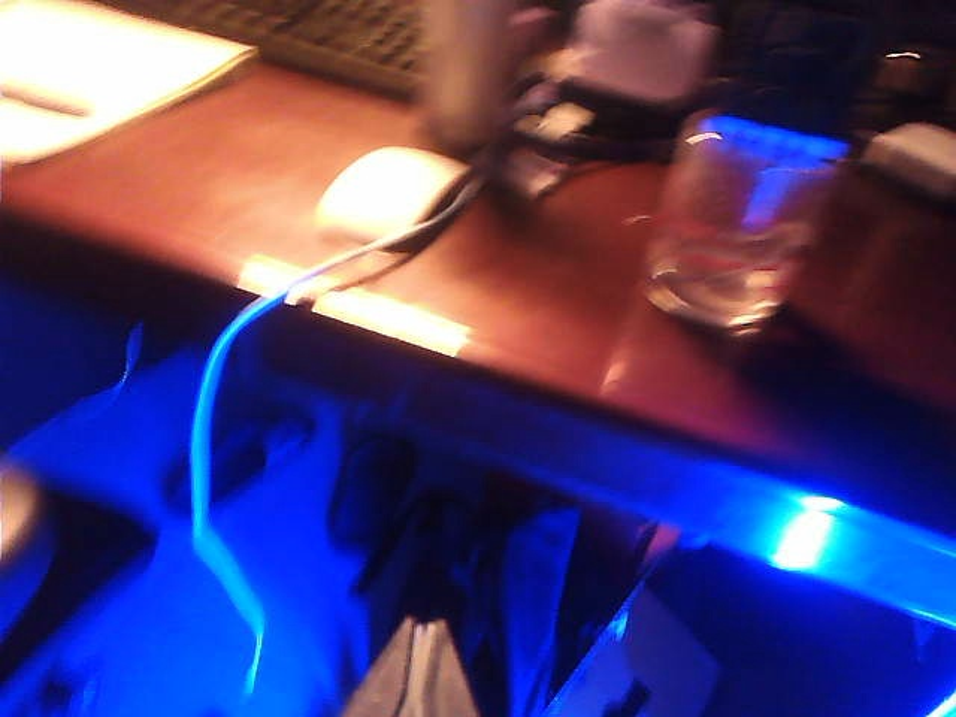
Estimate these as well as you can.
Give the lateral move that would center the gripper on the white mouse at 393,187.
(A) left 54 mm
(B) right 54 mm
A

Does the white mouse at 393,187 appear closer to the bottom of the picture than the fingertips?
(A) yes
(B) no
B

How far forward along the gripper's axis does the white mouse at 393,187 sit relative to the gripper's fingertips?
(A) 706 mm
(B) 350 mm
B

